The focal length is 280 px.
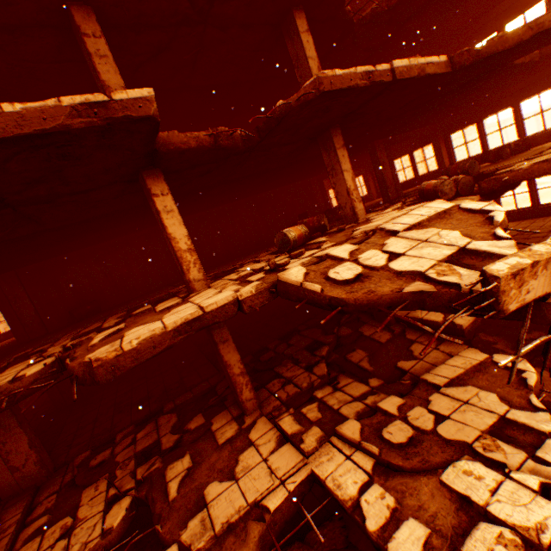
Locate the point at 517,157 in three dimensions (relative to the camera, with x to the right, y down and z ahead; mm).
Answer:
(8680, -4240, 9867)

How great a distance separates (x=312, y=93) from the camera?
4895 millimetres

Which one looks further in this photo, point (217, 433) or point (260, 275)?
point (217, 433)

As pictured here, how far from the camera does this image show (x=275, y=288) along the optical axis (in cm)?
449

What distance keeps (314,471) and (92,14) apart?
8.93 m

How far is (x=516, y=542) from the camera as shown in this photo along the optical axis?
2.82 meters

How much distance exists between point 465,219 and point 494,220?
547 millimetres

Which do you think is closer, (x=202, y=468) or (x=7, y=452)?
(x=202, y=468)

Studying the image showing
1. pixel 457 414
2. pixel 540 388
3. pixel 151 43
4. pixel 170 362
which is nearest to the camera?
pixel 457 414

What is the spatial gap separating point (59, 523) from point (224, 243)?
36.1 feet

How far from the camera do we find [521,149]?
10977 millimetres

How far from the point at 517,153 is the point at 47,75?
51.5 ft

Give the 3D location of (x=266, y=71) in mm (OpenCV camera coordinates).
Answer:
(-308, -6934, 9383)

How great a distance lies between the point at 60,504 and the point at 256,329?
7.41 metres

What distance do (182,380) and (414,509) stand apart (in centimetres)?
781

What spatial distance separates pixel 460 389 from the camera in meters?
5.30

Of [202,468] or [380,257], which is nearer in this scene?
[380,257]

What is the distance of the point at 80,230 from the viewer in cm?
810

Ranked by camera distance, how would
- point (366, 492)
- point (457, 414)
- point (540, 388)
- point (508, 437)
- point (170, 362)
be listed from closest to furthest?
point (366, 492)
point (508, 437)
point (457, 414)
point (540, 388)
point (170, 362)

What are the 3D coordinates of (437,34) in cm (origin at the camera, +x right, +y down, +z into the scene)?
(661, -983, 1122)

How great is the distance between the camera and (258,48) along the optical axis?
8000 millimetres

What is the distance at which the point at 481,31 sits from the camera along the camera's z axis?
454 inches

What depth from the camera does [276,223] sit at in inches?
609
